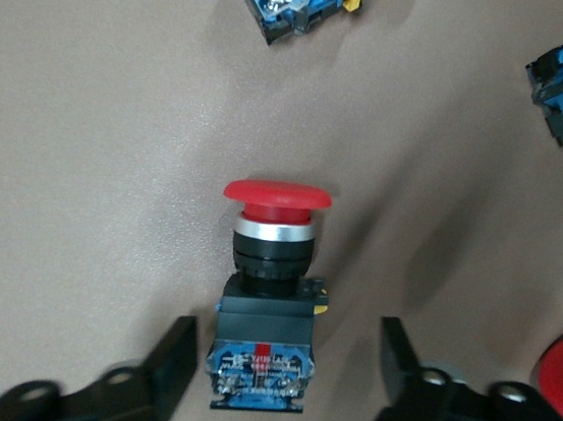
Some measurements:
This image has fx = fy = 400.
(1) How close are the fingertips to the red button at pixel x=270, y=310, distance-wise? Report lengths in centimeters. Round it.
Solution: 4 cm
